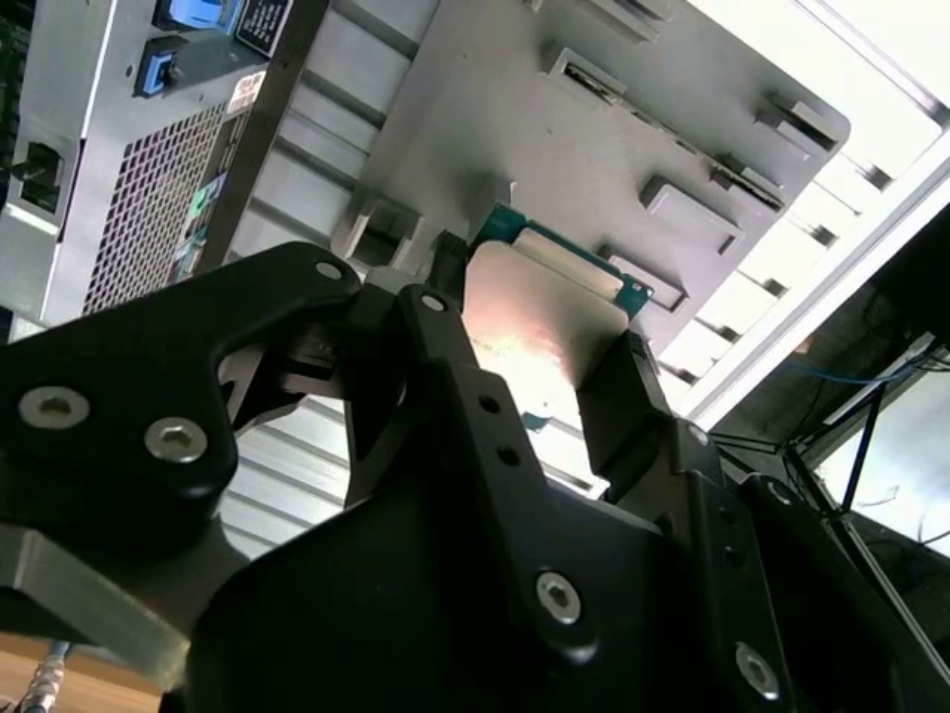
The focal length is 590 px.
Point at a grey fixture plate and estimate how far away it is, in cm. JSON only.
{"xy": [480, 112], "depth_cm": 30.7}
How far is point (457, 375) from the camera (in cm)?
9.0
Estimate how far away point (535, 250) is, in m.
0.144
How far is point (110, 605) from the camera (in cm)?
5.9
